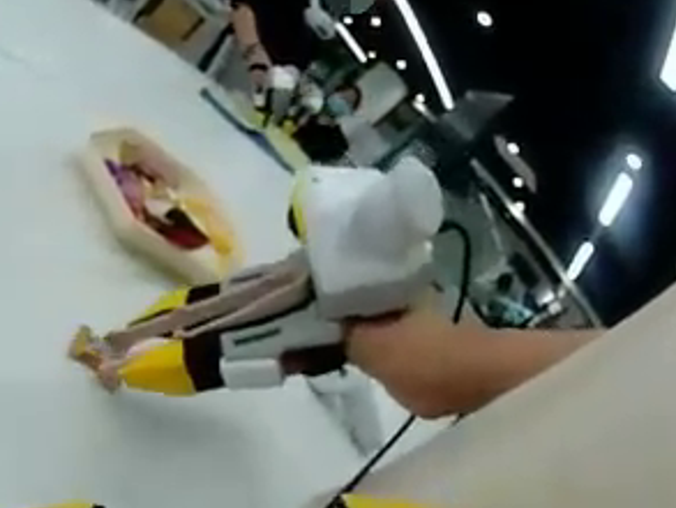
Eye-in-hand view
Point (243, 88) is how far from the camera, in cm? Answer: 156
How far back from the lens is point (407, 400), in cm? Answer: 28
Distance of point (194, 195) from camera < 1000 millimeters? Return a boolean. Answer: True
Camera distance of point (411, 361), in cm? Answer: 26
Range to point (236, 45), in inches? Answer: 58
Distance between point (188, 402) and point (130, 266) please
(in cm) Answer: 13
